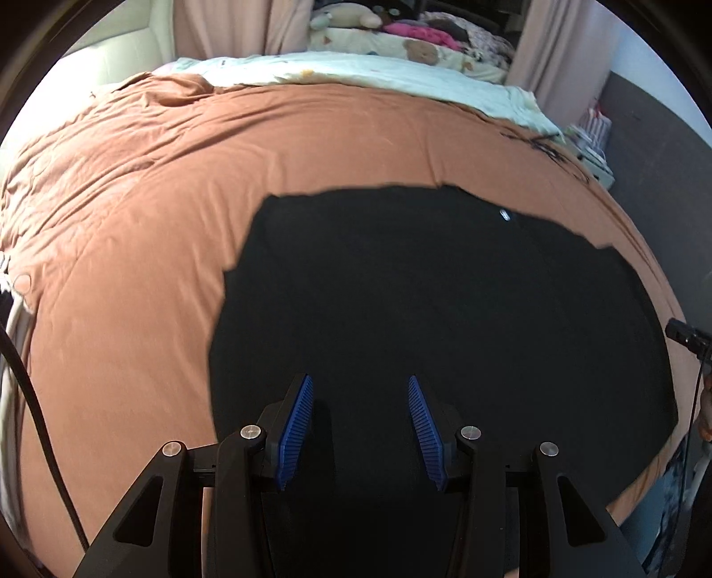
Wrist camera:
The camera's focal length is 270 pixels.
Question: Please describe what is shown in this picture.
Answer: A black gripper with blue ribbed finger pads is held above a large black cloth spread over an orange-brown bed covering, with curtains and a pile of soft items in the background.

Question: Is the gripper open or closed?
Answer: The gripper is open.

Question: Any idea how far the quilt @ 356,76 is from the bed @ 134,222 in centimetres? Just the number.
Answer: 71.9

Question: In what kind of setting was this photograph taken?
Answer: A bedroom.

